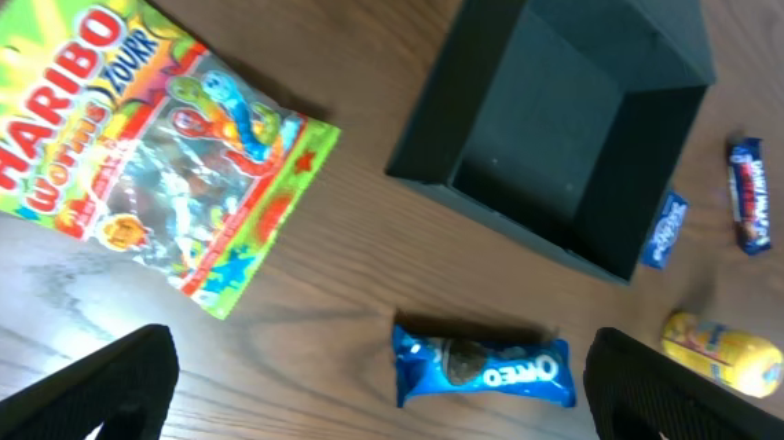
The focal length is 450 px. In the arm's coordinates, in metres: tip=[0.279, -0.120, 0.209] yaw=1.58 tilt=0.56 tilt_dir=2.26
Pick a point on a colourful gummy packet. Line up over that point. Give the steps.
Colourful gummy packet: pixel (106, 135)
Where the gripper would land: (235, 214)
Offset right in the picture ≈ -0.065 m
Offset up in the picture ≈ 0.046 m
Picture right, in the arm's axes = (cos(yaw), sin(yaw)) = (cos(1.58), sin(1.58)) = (-0.009, 1.000)
Picture up, in the arm's axes = (-sin(yaw), cos(yaw)) = (-1.000, -0.009)
Move = offset right × picture right + offset up × picture up = -0.065 × (-0.009, 1.000) + 0.046 × (-1.000, -0.009) = (-0.045, -0.065) m
Goal = tip + move = (0.279, -0.120) + (-0.045, -0.065) = (0.234, -0.185) m
Length of the move = √((-0.045)² + (-0.065)²) = 0.079 m
Already lined up (within 0.02 m)? 0.079 ≥ 0.02, so no
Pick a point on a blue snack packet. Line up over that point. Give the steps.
Blue snack packet: pixel (443, 365)
Where the gripper would land: (235, 214)
Offset right in the picture ≈ 0.142 m
Offset up in the picture ≈ -0.117 m
Picture right, in the arm's axes = (cos(yaw), sin(yaw)) = (cos(1.58), sin(1.58)) = (-0.009, 1.000)
Picture up, in the arm's axes = (-sin(yaw), cos(yaw)) = (-1.000, -0.009)
Move = offset right × picture right + offset up × picture up = 0.142 × (-0.009, 1.000) + (-0.117) × (-1.000, -0.009) = (0.116, 0.143) m
Goal = tip + move = (0.279, -0.120) + (0.116, 0.143) = (0.395, 0.023) m
Length of the move = √(0.116² + 0.143²) = 0.184 m
Already lined up (within 0.02 m)? 0.184 ≥ 0.02, so no
